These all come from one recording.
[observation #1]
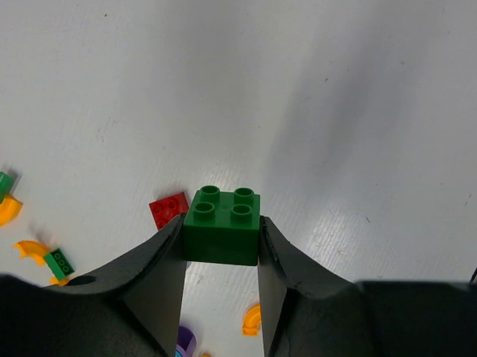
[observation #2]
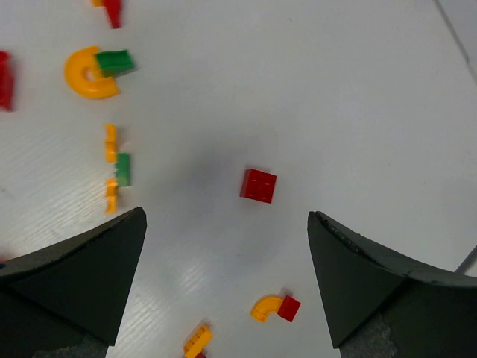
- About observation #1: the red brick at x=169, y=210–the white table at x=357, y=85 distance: 0.209 metres
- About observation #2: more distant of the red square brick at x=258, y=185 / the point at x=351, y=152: the point at x=351, y=152
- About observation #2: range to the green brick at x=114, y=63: 0.270 metres
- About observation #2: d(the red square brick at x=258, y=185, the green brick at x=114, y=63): 0.184 metres
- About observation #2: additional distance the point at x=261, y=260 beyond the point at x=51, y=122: 0.060 metres
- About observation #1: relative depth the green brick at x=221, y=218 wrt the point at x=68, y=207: -0.197 metres
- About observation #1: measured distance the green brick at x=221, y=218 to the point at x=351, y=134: 0.203 metres
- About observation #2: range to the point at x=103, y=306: 0.106 metres
